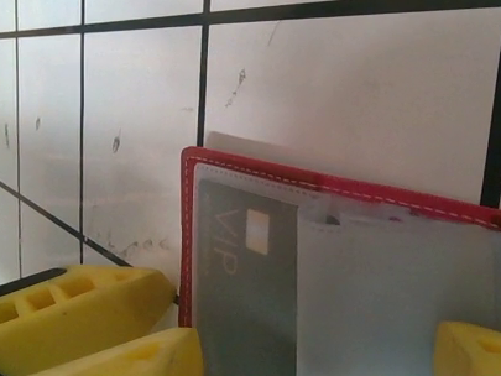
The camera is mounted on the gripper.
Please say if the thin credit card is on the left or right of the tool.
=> left
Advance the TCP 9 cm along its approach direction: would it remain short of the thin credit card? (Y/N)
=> N
